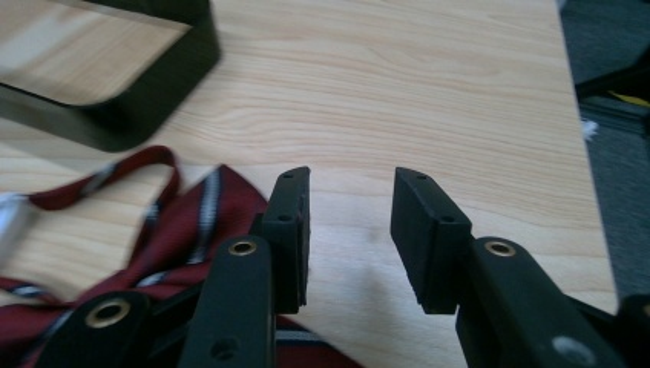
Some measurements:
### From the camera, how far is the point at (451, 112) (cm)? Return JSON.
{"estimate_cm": 17.4}

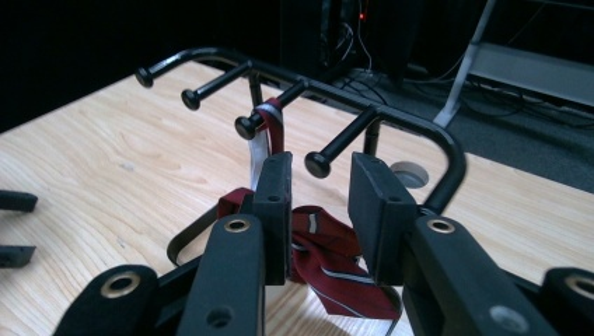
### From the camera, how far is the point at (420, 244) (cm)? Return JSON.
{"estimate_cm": 6.7}

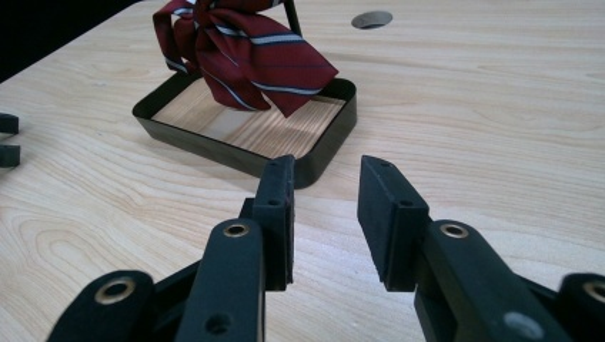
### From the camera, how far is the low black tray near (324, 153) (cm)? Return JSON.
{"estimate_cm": 22.0}

